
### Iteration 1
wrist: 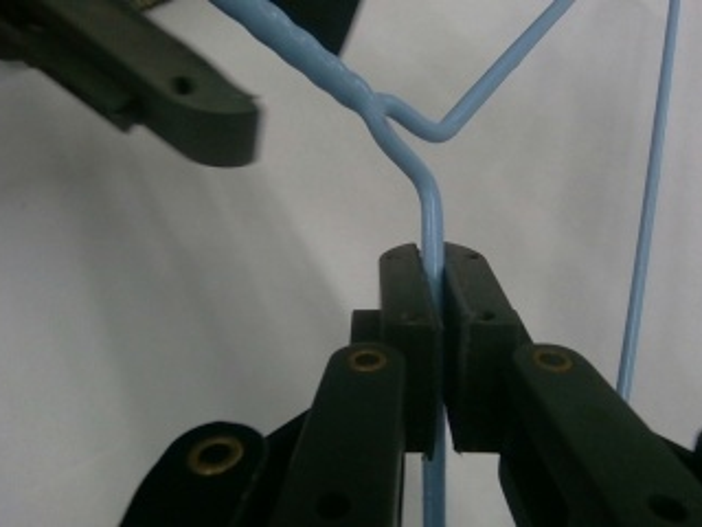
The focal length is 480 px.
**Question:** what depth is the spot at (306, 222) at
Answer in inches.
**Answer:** 8.7in


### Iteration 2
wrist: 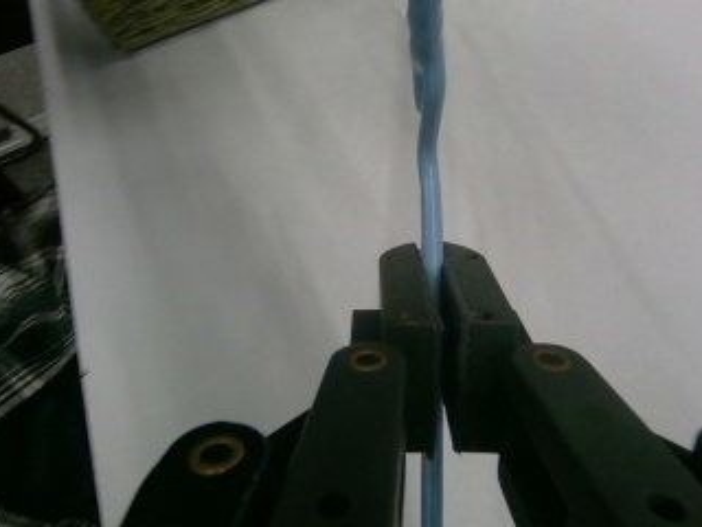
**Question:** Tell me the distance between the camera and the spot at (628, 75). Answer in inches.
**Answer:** 10.1in

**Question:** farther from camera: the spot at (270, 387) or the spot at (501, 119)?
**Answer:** the spot at (501, 119)

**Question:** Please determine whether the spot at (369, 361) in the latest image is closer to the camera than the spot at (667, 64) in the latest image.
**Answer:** yes

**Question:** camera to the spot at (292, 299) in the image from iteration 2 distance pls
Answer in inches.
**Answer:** 9.4in

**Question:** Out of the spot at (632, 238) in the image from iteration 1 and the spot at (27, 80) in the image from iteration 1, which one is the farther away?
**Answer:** the spot at (27, 80) in the image from iteration 1

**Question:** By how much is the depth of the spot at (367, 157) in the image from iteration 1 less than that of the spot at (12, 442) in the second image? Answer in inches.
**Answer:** 1.4in

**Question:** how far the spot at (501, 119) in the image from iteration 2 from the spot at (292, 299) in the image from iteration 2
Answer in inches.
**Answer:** 5.9in

